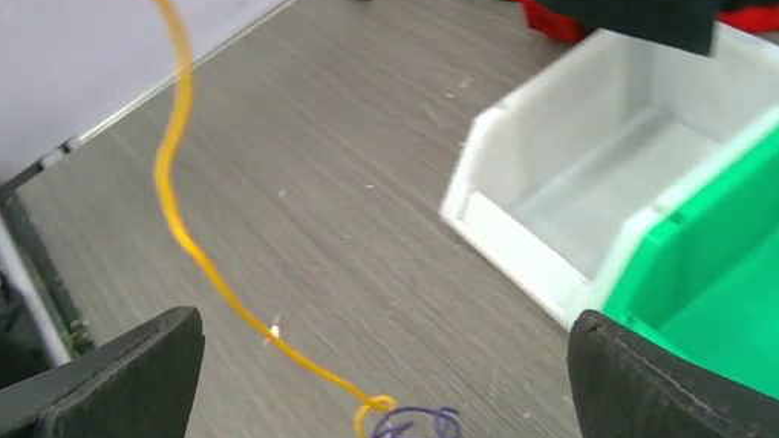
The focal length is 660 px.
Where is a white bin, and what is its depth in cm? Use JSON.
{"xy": [602, 143], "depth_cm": 44.3}
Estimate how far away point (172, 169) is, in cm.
55.6
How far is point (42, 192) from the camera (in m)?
0.587
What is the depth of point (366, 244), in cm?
44.8
